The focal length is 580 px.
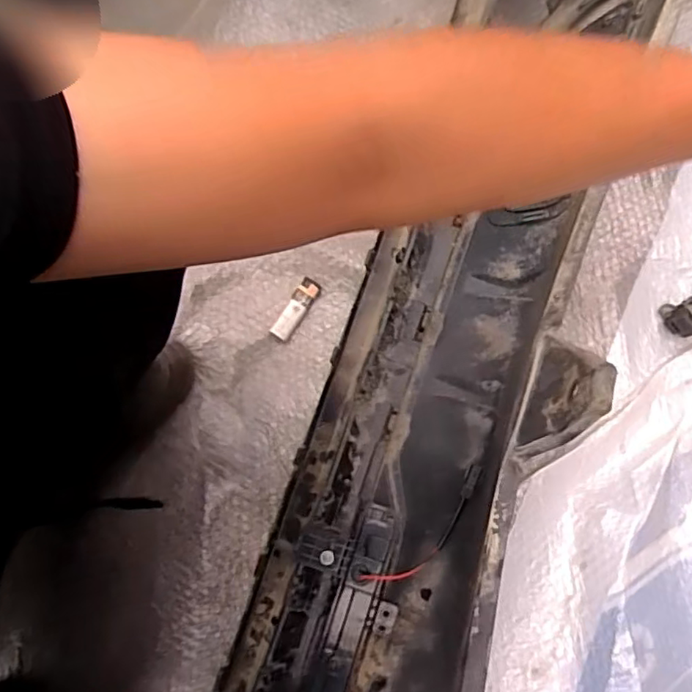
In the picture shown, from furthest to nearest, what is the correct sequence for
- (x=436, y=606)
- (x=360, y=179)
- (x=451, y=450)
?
(x=451, y=450), (x=436, y=606), (x=360, y=179)

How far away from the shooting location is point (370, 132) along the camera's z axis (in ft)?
0.73

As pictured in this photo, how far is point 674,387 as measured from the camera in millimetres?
635

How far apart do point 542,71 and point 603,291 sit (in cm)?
49.4

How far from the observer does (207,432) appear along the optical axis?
64.3cm

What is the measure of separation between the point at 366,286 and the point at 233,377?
0.18 m

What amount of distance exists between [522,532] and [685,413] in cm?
23.4

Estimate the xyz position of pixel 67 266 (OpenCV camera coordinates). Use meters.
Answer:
(-0.100, -0.028, 0.223)

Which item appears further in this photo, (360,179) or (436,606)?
(436,606)

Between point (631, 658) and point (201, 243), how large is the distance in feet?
1.89

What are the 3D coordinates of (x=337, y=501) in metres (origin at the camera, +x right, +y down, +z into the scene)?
(-0.007, 0.166, 0.616)

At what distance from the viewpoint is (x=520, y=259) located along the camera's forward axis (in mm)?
627

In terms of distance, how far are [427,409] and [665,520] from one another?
289 millimetres

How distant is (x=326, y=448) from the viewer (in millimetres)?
631

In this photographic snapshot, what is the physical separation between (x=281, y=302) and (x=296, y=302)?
18 millimetres

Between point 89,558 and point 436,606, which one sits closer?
point 436,606

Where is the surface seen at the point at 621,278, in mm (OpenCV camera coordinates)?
(326, -79, 666)

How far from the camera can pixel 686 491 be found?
0.62 metres

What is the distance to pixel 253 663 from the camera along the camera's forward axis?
23.21 inches

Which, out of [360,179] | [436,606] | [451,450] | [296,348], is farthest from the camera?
[296,348]

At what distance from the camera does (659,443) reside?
0.62m

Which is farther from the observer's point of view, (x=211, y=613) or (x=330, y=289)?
(x=330, y=289)

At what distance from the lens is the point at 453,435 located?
617 millimetres
